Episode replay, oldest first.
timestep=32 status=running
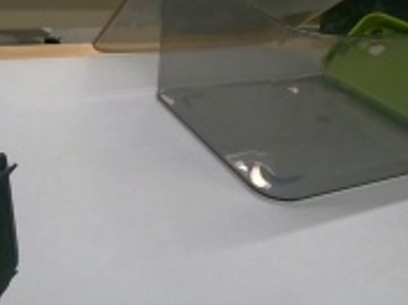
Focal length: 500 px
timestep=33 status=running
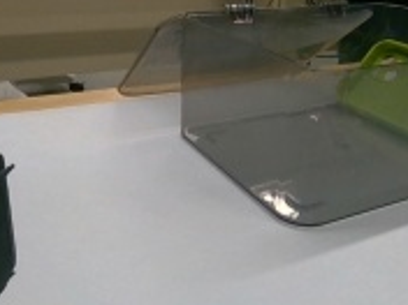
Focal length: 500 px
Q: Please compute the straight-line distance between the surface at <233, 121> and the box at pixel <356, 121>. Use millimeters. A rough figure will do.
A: ~82 millimetres
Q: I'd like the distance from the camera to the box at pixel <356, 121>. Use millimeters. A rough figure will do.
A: ~282 millimetres
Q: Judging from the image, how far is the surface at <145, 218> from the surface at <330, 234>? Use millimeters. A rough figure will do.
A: ~110 millimetres
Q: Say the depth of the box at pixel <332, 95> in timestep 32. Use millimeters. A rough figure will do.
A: ~261 millimetres
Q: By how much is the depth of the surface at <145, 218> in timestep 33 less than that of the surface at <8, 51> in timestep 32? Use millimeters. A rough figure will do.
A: 156 millimetres
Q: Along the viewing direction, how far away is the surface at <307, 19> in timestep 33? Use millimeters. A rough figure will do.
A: ~448 millimetres
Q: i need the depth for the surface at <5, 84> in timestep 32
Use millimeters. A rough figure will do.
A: ~377 millimetres
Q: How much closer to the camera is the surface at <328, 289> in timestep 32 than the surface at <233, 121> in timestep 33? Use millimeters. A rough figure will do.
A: 101 millimetres
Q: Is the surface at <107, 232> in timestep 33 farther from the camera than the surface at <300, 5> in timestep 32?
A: no
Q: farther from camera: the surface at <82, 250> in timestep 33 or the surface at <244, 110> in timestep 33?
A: the surface at <244, 110> in timestep 33
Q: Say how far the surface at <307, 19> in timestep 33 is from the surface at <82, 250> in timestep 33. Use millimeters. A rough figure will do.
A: ~293 millimetres
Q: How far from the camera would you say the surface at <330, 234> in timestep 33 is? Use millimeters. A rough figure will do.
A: ~296 millimetres
